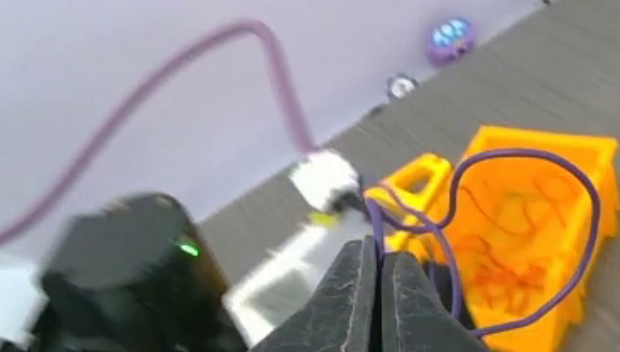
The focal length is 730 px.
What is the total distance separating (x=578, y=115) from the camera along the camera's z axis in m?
0.701

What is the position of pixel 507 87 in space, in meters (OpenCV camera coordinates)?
(0.217, -0.097, 0.779)

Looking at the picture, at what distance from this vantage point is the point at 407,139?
2.548ft

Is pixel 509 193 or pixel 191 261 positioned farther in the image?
pixel 509 193

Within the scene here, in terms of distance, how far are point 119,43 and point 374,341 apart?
2.321 ft

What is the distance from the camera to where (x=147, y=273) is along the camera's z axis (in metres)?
0.307

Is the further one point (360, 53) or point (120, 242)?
point (360, 53)

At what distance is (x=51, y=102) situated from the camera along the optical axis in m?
0.763

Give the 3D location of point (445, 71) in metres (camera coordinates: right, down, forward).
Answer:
(0.160, -0.122, 0.843)

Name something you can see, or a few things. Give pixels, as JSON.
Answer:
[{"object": "dark purple cable", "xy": [597, 219]}]

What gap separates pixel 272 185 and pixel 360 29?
0.215 m

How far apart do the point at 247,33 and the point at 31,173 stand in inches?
10.55

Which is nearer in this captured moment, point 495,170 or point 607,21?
point 495,170

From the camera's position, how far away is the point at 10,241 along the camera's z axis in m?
0.814

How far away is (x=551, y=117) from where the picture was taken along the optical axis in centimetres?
71.4

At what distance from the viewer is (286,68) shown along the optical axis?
84.8 centimetres

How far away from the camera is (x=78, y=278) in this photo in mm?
315

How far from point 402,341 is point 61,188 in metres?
0.765
